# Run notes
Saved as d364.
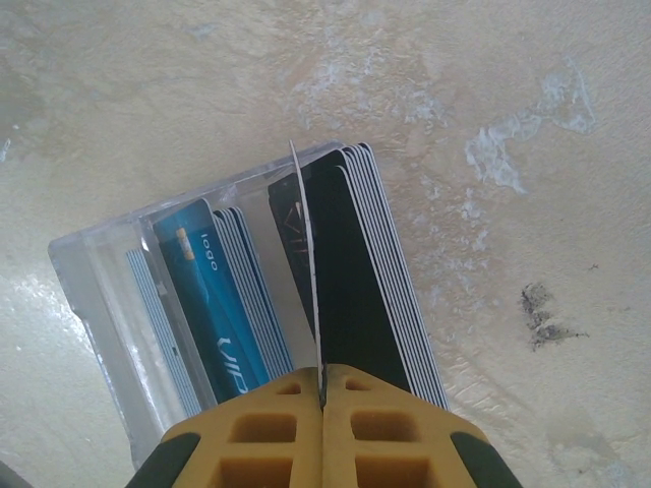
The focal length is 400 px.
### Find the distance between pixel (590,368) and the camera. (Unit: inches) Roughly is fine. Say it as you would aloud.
seven inches

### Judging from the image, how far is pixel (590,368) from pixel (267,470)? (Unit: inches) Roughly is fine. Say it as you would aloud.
seven inches

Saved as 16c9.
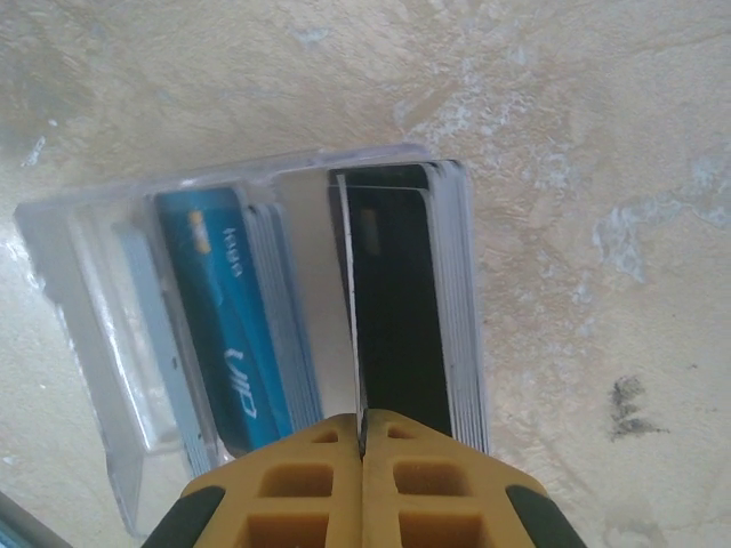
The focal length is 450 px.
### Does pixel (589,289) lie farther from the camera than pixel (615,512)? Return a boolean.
false

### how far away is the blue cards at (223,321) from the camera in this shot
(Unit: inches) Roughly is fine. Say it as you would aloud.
four inches

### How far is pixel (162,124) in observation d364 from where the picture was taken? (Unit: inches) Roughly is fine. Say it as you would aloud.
seven inches

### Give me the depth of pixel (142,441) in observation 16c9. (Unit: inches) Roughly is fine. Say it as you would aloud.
seven inches

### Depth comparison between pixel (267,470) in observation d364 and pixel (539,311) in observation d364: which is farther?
pixel (539,311) in observation d364

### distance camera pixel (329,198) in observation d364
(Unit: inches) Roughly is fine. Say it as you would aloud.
four inches

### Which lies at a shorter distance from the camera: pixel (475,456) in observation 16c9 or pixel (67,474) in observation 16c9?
pixel (475,456) in observation 16c9

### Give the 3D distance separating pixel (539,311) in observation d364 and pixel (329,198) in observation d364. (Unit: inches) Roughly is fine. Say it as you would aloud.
five inches

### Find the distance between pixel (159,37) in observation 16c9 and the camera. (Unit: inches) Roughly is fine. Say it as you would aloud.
six inches

